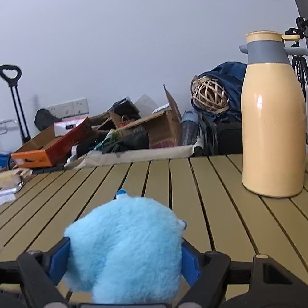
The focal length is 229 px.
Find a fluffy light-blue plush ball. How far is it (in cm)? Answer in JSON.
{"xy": [126, 251], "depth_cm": 11.4}
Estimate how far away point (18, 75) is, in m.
1.034
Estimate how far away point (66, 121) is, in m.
1.119
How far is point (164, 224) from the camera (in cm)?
12.5
